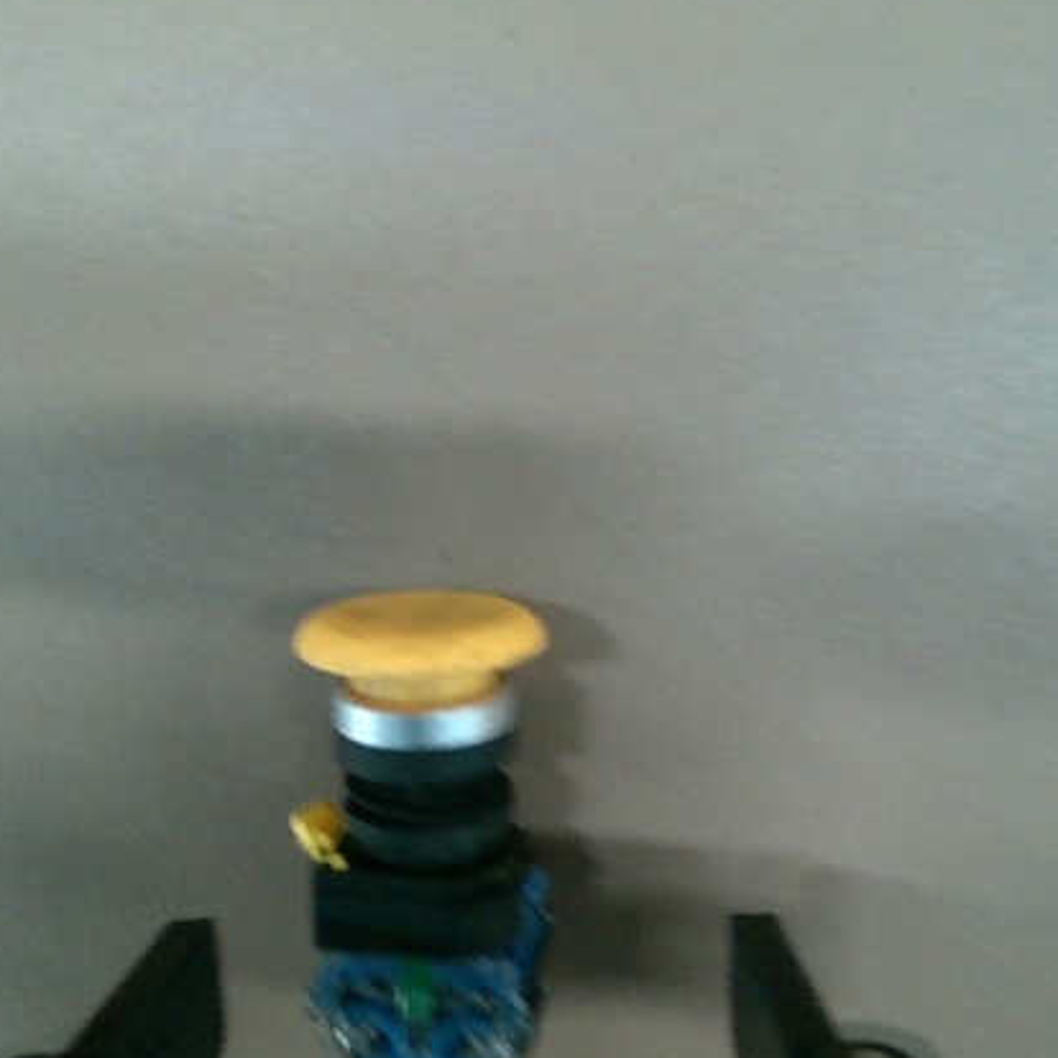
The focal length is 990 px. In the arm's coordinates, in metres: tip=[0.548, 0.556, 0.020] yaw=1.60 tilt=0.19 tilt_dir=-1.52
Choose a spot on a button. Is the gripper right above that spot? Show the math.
Button: at (420, 821)
Going straight down, the gripper lands at: (475, 941)
Offset right in the image ≈ -0.006 m
Offset up in the image ≈ 0.023 m
Image right, in the arm's axes = (cos(yaw), sin(yaw)) = (cos(1.60), sin(1.60)) = (-0.029, 1.000)
Image up, in the arm's axes = (-sin(yaw), cos(yaw)) = (-1.000, -0.029)
Move = offset right * image right + offset up * image up = -0.006 * (-0.029, 1.000) + 0.023 * (-1.000, -0.029) = (-0.023, -0.007) m
New position = tip + move = (0.548, 0.556) + (-0.023, -0.007) = (0.525, 0.549) m
Length of the move = sqrt((-0.023)^2 + (-0.007)^2) = 0.024 m
Lined up (within 0.02 m)? 0.024 >= 0.02, so no
